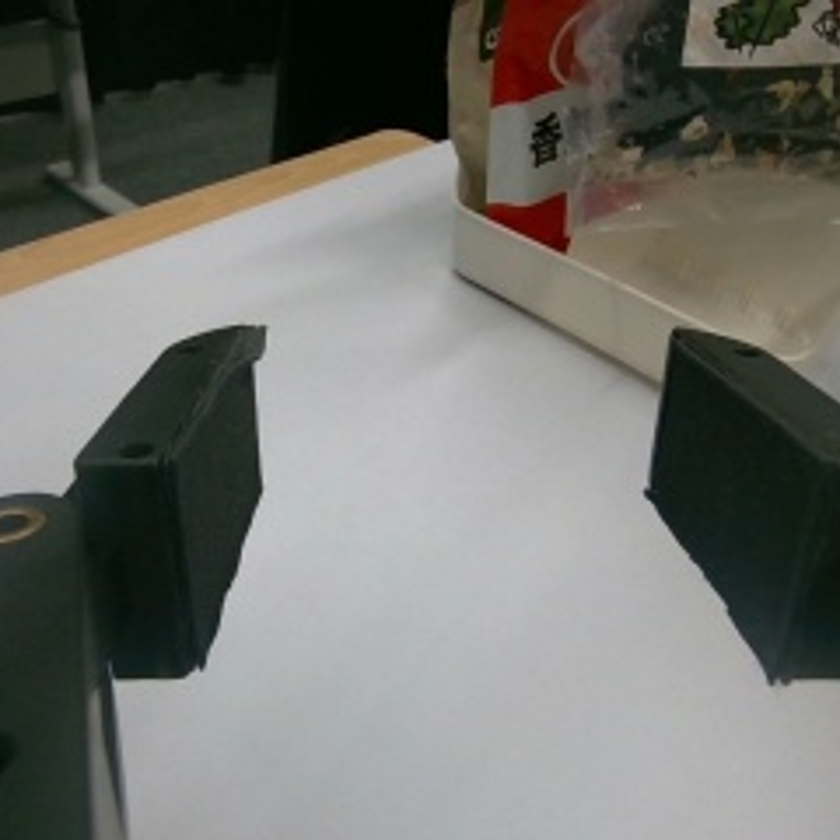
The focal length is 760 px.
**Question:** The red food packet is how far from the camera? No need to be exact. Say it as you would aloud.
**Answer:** Thirty-nine centimetres.

